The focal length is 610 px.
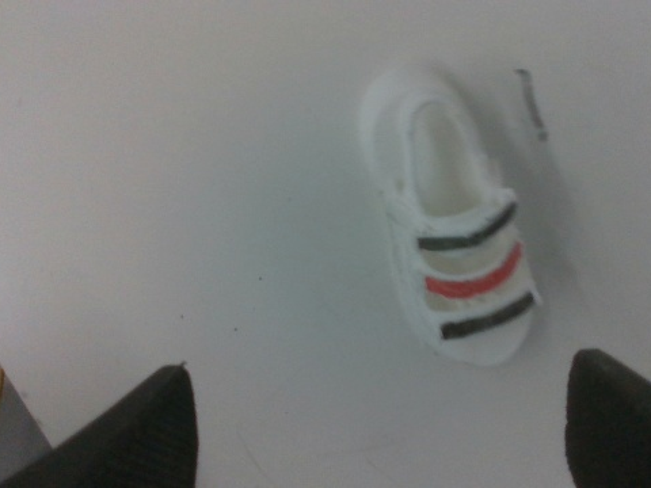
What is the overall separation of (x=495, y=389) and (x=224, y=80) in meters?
0.19

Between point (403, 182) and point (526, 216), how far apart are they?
62mm

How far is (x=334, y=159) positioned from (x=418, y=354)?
9.8 cm

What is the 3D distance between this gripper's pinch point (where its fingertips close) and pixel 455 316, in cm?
13.6

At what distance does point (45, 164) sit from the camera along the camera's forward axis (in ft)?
0.86

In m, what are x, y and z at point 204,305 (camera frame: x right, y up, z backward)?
(-0.053, -0.027, -0.276)

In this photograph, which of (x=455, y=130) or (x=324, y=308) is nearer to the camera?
(x=455, y=130)

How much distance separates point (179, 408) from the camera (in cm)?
10.8

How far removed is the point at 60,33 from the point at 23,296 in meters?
0.11

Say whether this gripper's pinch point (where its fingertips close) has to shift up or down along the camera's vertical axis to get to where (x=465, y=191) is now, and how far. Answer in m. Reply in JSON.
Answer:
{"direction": "up", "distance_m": 0.051}

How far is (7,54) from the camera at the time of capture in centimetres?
25.6

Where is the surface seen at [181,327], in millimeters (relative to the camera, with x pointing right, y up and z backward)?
(-64, -37, -277)

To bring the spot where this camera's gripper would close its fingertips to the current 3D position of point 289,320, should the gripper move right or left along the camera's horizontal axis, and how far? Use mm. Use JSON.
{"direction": "left", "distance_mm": 29}

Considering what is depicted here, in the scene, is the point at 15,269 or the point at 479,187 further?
the point at 15,269

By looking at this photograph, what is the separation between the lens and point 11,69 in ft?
0.84

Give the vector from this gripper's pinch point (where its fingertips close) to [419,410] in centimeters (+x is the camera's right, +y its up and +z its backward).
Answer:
(3.2, -4.9, -16.9)

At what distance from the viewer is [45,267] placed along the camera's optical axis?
0.27 m

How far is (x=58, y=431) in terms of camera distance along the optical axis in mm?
283

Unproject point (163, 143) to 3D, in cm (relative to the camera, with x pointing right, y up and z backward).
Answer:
(-6.7, 4.2, -26.4)

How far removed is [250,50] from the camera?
0.26 metres

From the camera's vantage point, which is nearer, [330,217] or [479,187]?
[479,187]

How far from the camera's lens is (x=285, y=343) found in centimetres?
28.0

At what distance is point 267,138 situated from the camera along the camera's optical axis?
0.27 meters

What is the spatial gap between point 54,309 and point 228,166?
0.317ft

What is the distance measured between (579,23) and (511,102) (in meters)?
0.04
